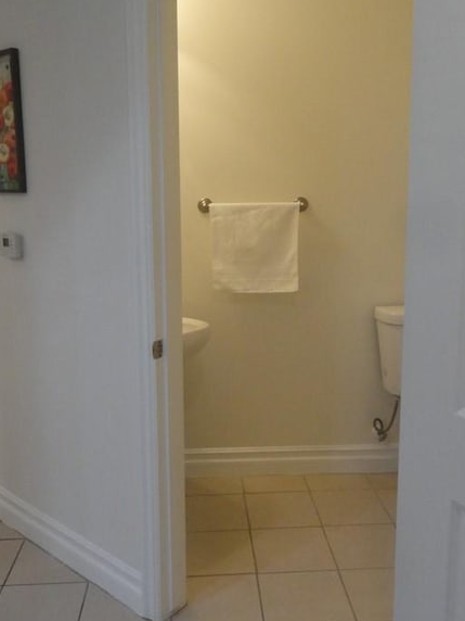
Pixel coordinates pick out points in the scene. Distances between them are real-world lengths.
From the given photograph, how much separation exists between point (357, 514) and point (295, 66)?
6.18 ft

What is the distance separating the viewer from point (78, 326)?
70.7 inches

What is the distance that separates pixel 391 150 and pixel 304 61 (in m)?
0.54

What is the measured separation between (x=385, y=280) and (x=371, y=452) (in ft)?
2.67

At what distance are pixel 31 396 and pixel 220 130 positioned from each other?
4.32ft

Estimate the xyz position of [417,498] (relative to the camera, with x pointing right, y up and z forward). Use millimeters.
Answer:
(361, -363, 1096)

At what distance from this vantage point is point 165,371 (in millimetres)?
1632

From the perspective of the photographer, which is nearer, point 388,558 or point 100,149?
point 100,149

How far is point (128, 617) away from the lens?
1773 millimetres

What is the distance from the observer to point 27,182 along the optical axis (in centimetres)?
184

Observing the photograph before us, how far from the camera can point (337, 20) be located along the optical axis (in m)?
2.22

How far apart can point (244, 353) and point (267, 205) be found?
690 mm

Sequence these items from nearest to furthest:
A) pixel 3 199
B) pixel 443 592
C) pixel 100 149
pixel 443 592
pixel 100 149
pixel 3 199

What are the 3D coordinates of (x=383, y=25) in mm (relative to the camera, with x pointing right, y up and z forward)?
(641, 1211, 2229)

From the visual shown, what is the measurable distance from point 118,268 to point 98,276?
11cm

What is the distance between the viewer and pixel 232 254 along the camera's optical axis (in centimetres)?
231

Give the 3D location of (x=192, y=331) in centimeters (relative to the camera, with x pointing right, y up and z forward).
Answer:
(-16, -8, 213)

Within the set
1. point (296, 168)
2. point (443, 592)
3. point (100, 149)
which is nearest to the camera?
point (443, 592)

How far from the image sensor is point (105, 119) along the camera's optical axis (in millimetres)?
1544

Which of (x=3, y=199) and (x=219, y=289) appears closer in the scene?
(x=3, y=199)

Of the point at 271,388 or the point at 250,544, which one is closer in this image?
the point at 250,544

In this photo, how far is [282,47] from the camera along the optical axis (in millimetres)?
2233

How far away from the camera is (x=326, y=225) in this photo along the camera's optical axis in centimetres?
240
